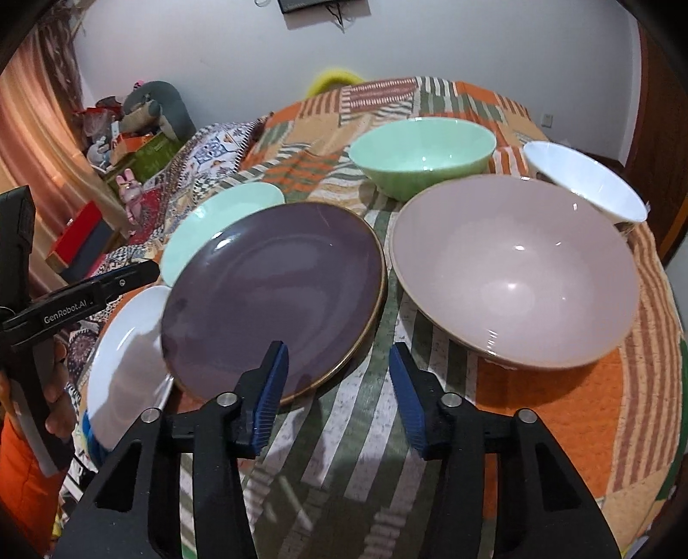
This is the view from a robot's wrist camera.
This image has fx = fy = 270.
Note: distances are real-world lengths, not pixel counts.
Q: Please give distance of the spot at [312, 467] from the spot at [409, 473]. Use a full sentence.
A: Measured point to point, the spot at [312, 467] and the spot at [409, 473] are 5.1 cm apart.
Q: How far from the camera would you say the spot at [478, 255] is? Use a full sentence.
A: Relative to the camera, the spot at [478, 255] sits at a depth of 16.8 cm.
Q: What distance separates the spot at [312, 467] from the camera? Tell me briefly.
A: The spot at [312, 467] is at a depth of 11.7 cm.
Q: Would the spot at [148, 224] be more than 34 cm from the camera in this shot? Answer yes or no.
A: yes
